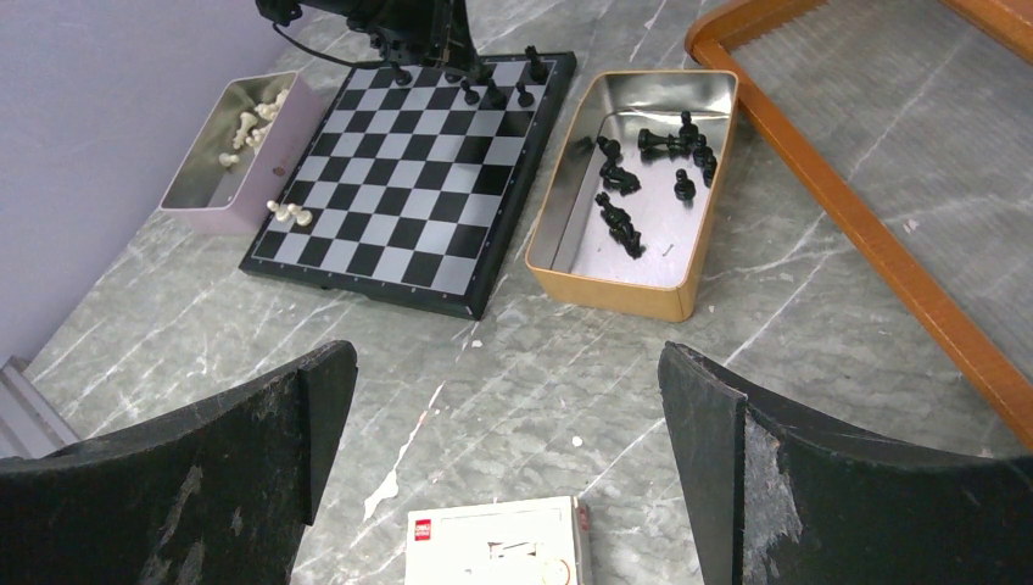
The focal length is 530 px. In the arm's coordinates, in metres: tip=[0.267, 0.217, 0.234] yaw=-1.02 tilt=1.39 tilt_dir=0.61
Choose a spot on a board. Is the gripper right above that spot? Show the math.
Board: at (411, 182)
Where the gripper would land: (631, 485)
Error right in the image ≈ -0.179 m
Error up in the image ≈ 0.278 m
Image right, in the arm's axes = (cos(yaw), sin(yaw)) = (cos(-1.02), sin(-1.02)) = (0.523, -0.852)
Image up, in the arm's axes = (-sin(yaw), cos(yaw)) = (0.852, 0.523)
Move = error right × image right + error up × image up = -0.179 × (0.523, -0.852) + 0.278 × (0.852, 0.523) = (0.143, 0.298) m
New position = tip + move = (0.267, 0.217) + (0.143, 0.298) = (0.410, 0.515) m
Distance to move = √(0.143² + 0.298²) = 0.331 m
Lined up (within 0.02 m)? 0.331 ≥ 0.02, so no
